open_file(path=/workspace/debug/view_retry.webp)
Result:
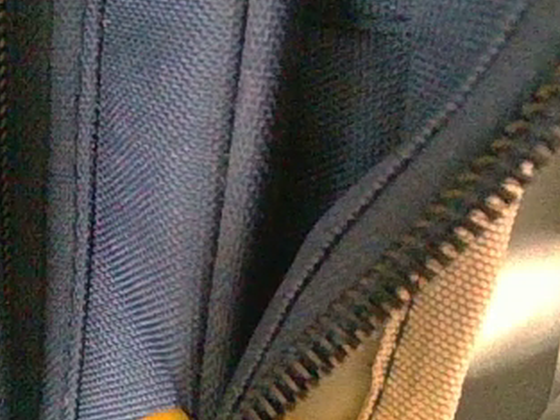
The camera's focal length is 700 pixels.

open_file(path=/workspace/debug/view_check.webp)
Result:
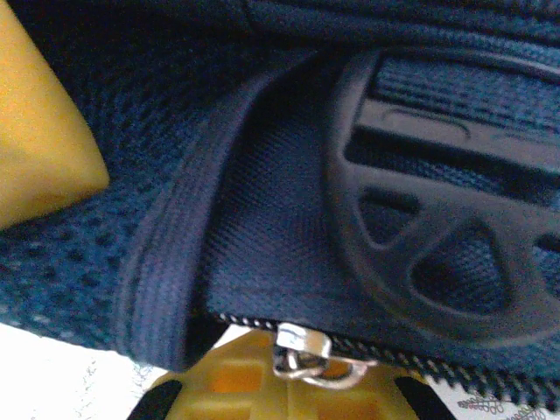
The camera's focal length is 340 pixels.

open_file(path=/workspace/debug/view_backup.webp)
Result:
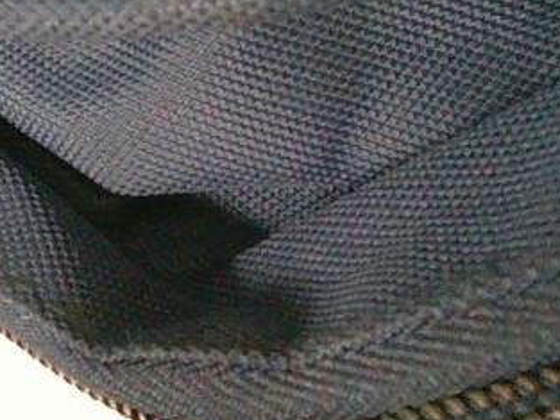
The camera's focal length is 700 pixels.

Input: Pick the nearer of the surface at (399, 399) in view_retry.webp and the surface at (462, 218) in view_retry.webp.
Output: surface at (462, 218) in view_retry.webp
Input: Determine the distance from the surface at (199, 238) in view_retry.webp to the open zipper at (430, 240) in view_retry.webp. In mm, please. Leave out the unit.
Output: 29
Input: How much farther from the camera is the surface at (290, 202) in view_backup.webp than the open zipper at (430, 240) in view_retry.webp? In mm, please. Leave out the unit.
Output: 20
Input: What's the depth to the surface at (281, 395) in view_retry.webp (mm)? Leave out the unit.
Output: 70
